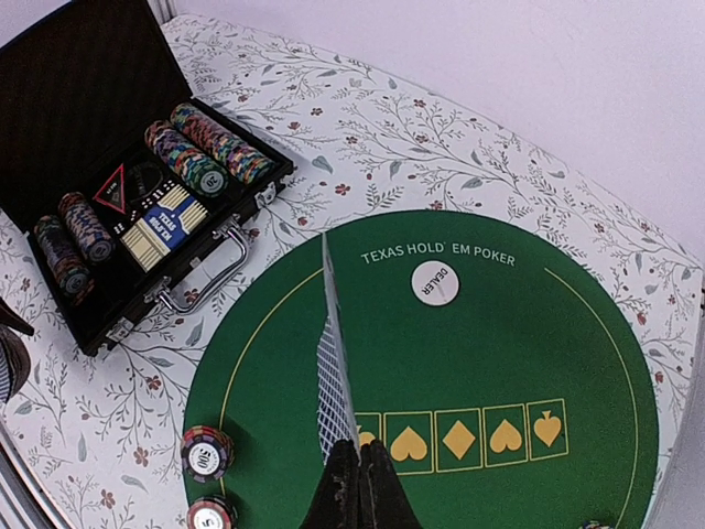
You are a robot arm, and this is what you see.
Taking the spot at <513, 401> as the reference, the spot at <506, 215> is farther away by 0.099 metres.
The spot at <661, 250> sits 0.397 metres from the camera.
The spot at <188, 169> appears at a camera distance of 0.379 metres.
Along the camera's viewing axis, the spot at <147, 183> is 0.406 metres out.
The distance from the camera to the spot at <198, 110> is 0.423 metres.
